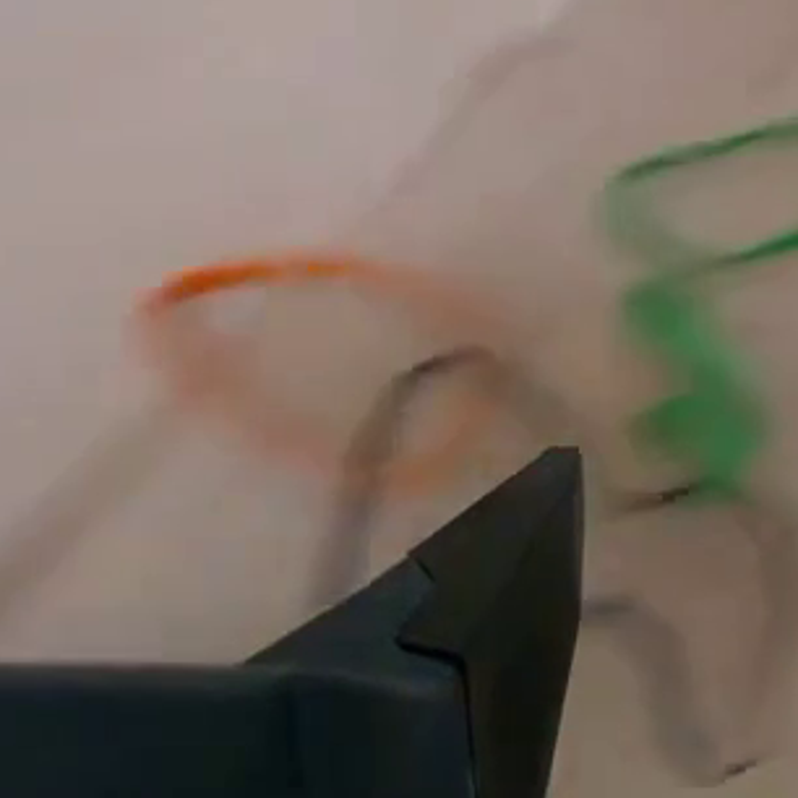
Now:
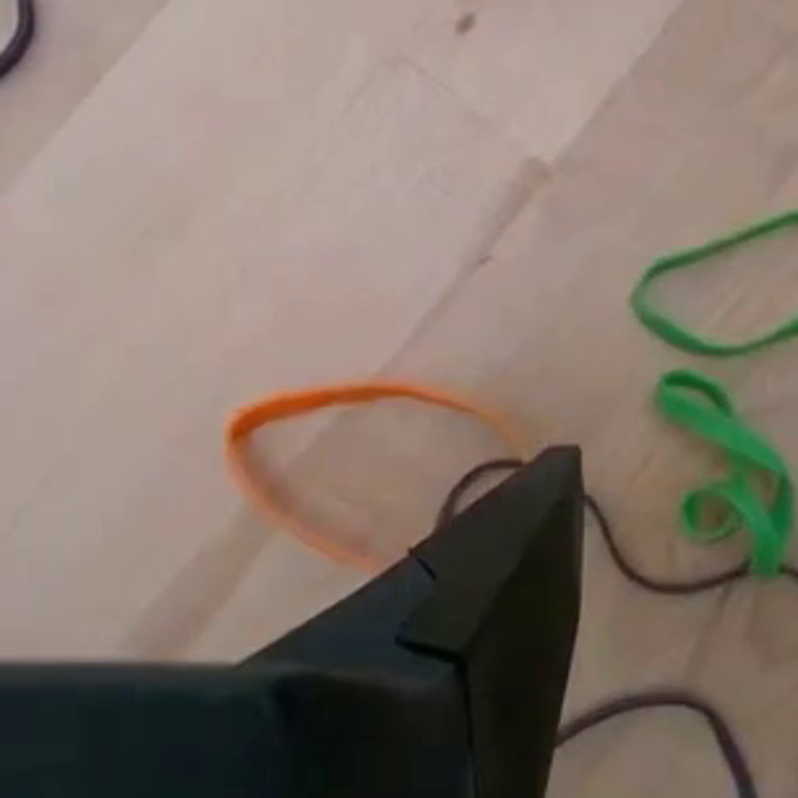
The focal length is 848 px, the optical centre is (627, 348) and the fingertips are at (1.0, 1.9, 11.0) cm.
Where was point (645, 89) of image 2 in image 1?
out of view
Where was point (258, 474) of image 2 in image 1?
[182, 349]
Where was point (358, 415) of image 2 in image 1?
[300, 293]
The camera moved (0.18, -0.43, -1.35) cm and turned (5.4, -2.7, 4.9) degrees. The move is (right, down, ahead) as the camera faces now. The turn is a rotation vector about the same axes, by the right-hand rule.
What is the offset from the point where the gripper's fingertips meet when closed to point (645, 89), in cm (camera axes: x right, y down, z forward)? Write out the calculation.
Same point in image 1: out of view, so can't triangulate
Depth: about 20.7 cm
Right of the camera = (x - centre x) * depth / focal length = (645 - 627) * 20.7 / 848 = 0.4 cm
Down from the camera = (y - centre y) * depth / focal length = (89 - 348) * 20.7 / 848 = -6.3 cm
Offset = (right, down, depth) - fingertips = (0.4, -6.3, 20.7) - (1.0, 1.9, 11.0) = (-0.6, -8.2, 9.7) cm
Between the fingers? no
